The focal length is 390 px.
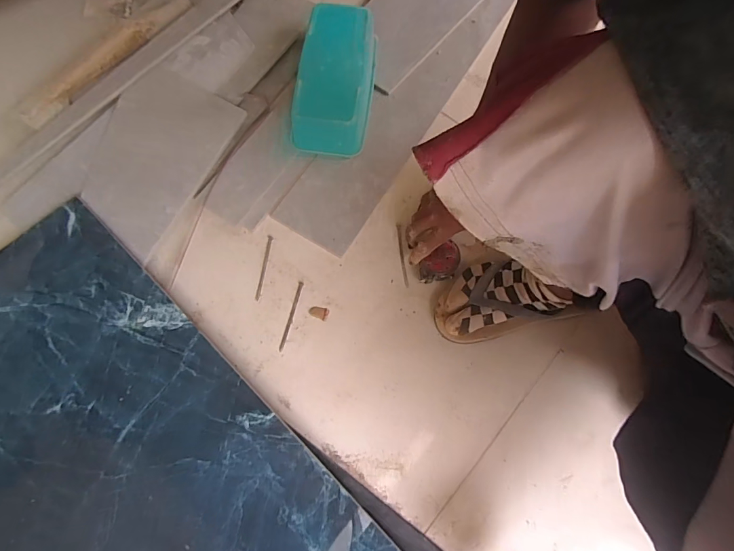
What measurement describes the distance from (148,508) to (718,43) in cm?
64.6

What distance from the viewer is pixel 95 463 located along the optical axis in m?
0.50

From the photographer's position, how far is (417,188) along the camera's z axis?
0.67 metres

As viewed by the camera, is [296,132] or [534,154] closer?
[534,154]

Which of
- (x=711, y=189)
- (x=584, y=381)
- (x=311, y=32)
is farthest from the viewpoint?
(x=311, y=32)

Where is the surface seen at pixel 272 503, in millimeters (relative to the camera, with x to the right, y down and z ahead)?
(-119, 286, 494)

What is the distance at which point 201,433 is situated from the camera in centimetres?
51.6

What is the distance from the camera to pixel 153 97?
0.67m

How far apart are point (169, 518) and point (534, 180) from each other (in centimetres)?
55.6

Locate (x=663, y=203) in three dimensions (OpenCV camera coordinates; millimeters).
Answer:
(148, -36, 196)

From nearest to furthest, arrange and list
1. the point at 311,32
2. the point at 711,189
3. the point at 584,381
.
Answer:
1. the point at 711,189
2. the point at 584,381
3. the point at 311,32

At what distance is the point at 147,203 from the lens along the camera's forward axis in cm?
62.7

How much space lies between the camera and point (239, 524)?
19.05 inches

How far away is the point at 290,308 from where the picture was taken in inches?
23.94

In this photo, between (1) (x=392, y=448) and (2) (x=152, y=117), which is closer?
(1) (x=392, y=448)

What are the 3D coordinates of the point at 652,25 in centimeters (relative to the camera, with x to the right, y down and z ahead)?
(11.8, -10.4, 16.3)

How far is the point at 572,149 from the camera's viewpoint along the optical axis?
0.600 feet

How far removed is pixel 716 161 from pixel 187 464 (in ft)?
1.91

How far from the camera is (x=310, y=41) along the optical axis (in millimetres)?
655

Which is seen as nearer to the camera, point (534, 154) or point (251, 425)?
point (534, 154)

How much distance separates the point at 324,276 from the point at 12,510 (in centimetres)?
48.8

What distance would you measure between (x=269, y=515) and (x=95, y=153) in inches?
24.15

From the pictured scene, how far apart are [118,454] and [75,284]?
0.821 ft
